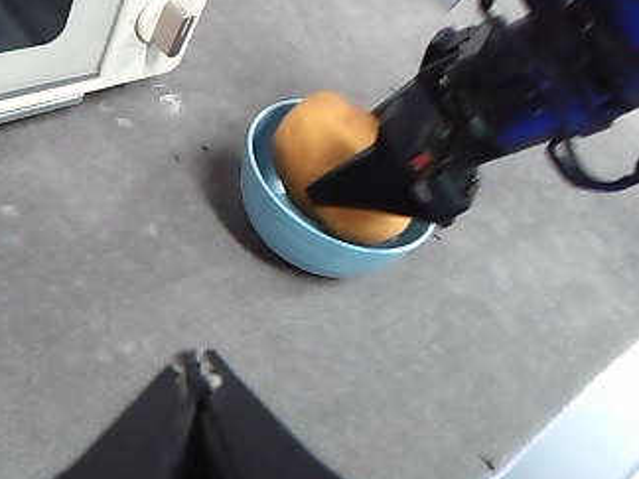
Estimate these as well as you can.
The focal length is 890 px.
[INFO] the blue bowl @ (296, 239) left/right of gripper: Right
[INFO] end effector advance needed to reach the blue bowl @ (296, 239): 347mm
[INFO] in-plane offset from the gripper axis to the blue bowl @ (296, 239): Right: 54mm, then down: 121mm
